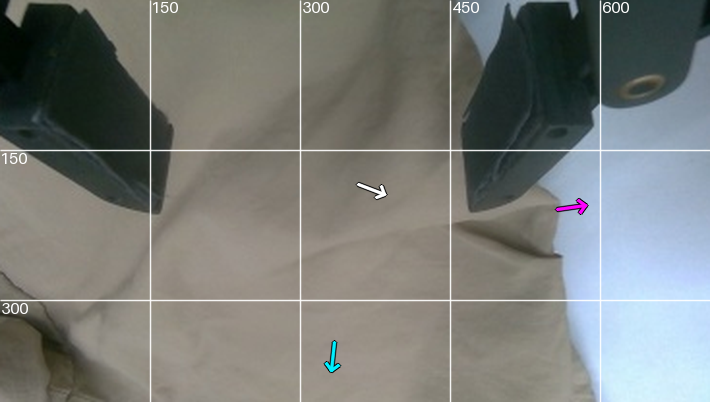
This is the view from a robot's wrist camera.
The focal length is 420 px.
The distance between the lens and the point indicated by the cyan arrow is 0.25 meters.
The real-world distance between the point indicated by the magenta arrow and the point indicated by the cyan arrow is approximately 0.16 meters.
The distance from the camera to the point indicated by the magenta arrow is 0.17 meters.
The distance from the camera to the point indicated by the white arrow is 0.17 meters.
